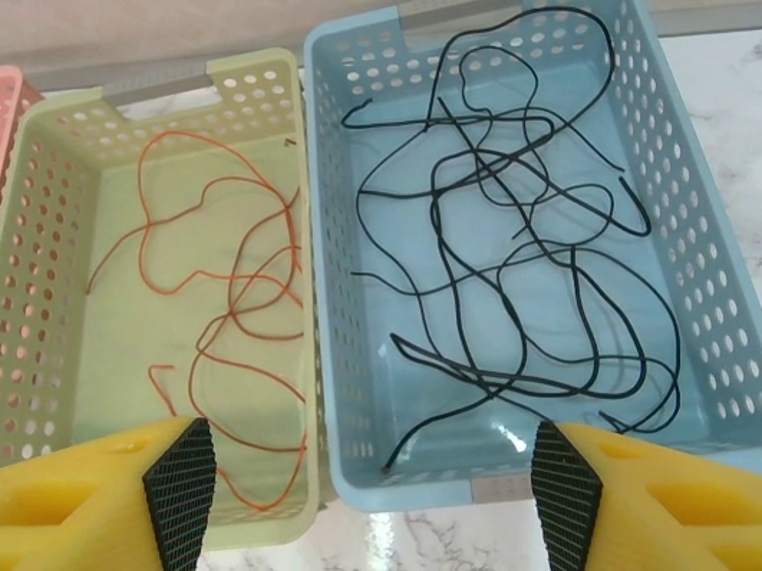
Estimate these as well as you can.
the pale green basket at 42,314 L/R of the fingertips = left
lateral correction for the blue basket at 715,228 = right
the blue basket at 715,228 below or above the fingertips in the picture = above
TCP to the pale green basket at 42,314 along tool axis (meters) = 0.26
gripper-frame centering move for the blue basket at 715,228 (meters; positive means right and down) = [0.17, 0.05]
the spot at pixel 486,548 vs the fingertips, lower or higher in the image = lower
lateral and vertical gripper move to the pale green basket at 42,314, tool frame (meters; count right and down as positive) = [-0.23, 0.15]
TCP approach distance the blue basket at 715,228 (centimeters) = 19
